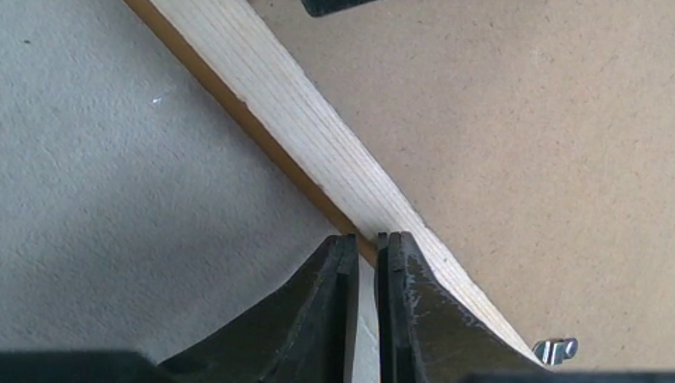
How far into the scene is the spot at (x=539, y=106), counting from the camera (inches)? 7.0 in
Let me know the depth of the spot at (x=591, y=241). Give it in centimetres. 20.3 cm
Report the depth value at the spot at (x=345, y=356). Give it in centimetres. 12.6 cm
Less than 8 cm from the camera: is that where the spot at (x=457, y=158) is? no
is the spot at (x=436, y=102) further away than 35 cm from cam no
